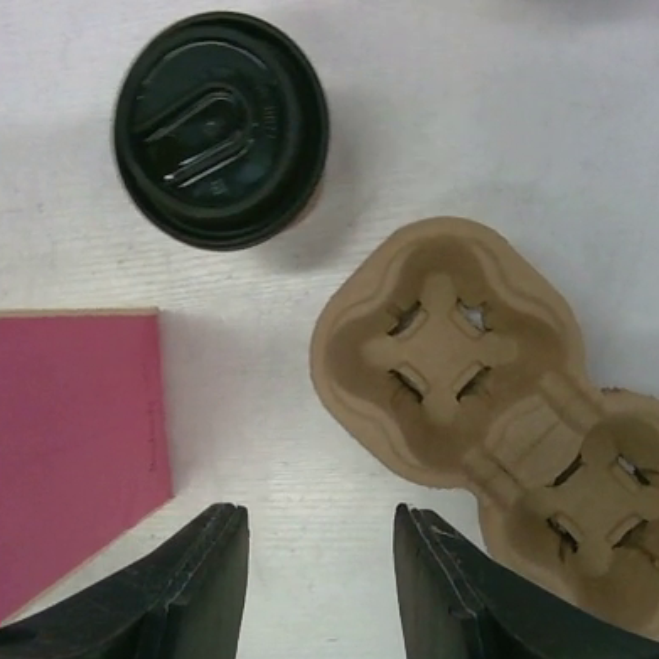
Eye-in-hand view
Without moving the gripper, would the two-slot cardboard carrier need to be moved left to get in line with it?

Yes.

Which lateral direction should the end effector move to get clear of the black lid?

Right.

If you start at the two-slot cardboard carrier and move toward the black lid in the picture, do you go down or up?

Up.

